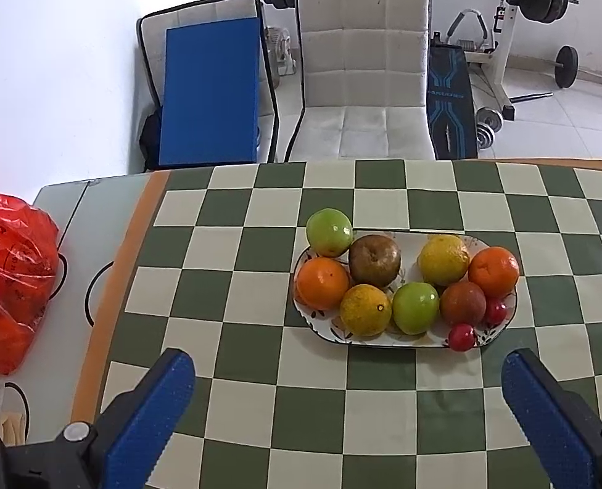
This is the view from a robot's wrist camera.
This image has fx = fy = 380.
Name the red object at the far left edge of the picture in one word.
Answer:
Bag
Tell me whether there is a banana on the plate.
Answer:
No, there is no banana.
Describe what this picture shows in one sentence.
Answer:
A plate of assorted fruit sits on a table with a green and cream checkered covering, with pale chairs and exercise equipment behind it and blue gripper fingers at the lower edges.
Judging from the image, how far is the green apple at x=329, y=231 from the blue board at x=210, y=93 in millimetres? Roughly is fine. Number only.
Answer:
758
